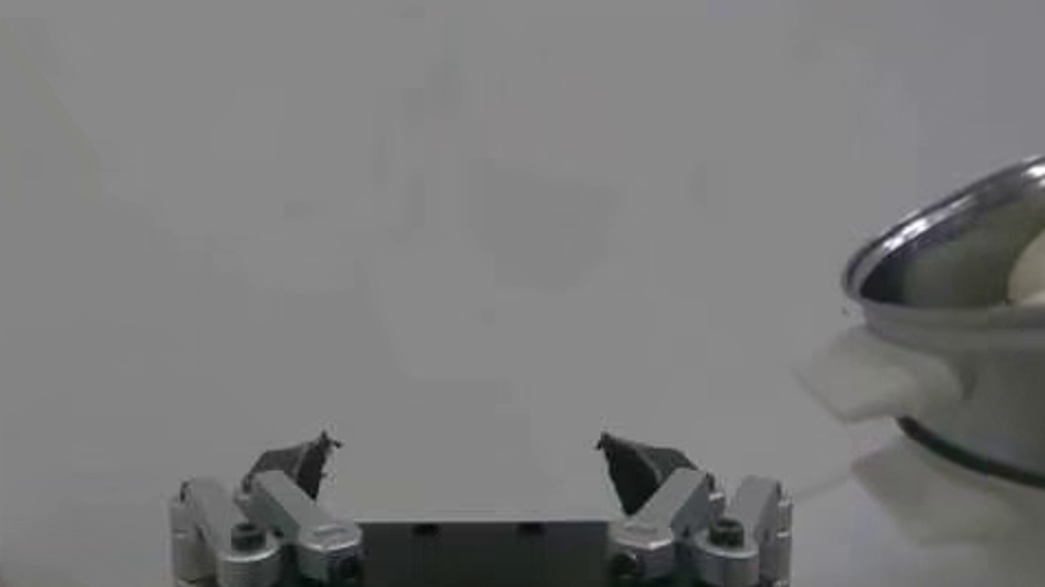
The camera's distance to the white handle at 867,379 comes out to 32.0 centimetres.
Taking its longest dimension, the white handle at 867,379 measures about 6.4 centimetres.
